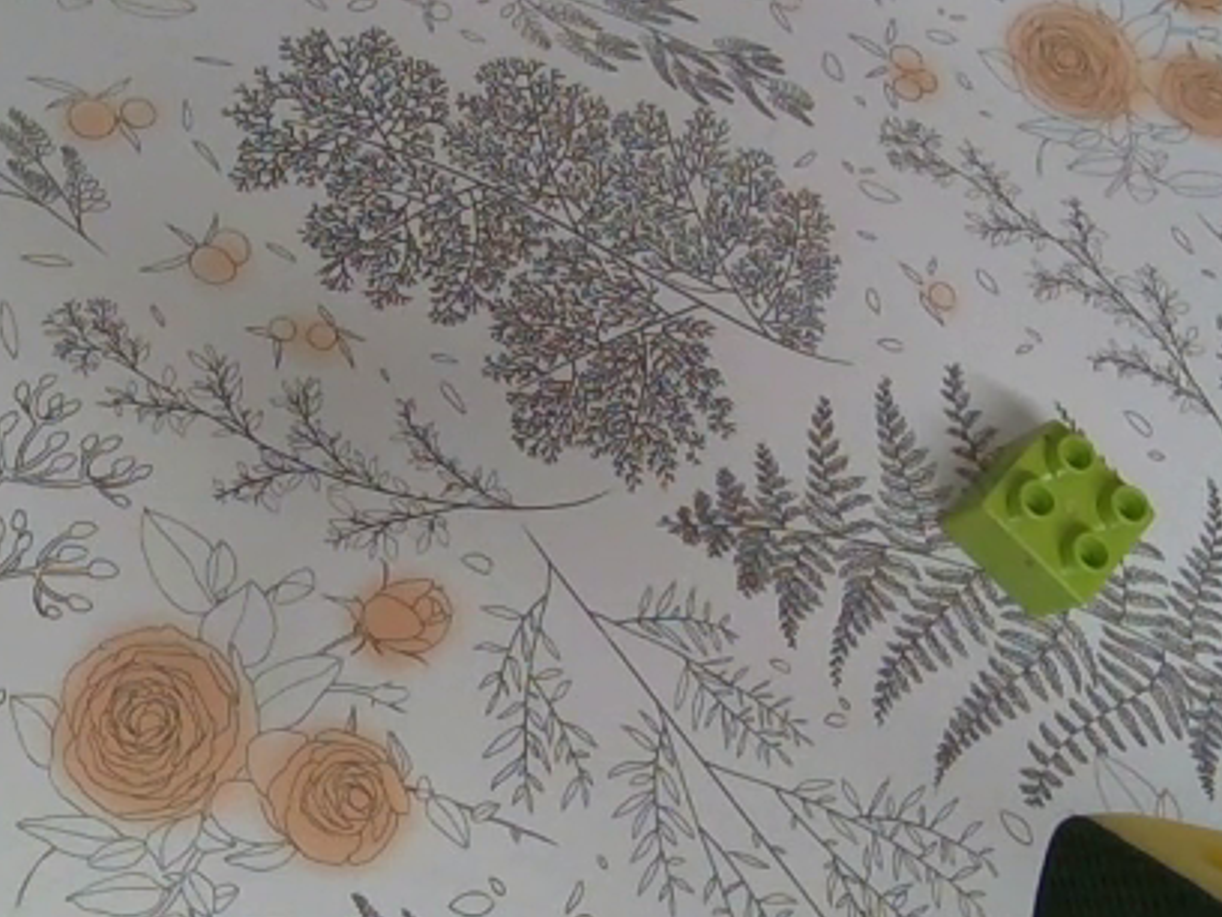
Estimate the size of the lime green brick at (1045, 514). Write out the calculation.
Real size ≈ 3.4 cm
Edge pixels: (995, 464), (1110, 578)
Size in the image = √((1110 − 995)² + (578 − 464)²) = 162 px
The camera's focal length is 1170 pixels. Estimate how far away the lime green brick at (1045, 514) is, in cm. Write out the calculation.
Depth = focal length × real size ÷ size in the image = 1170 × 3.4 ÷ 162 = 24.6 cm
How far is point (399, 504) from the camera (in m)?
0.260
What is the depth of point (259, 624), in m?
0.247
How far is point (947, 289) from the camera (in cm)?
29.9
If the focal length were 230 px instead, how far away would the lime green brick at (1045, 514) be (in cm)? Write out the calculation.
Depth = focal length × real size ÷ size in the image = 230 × 3.4 ÷ 162 = 4.8 cm
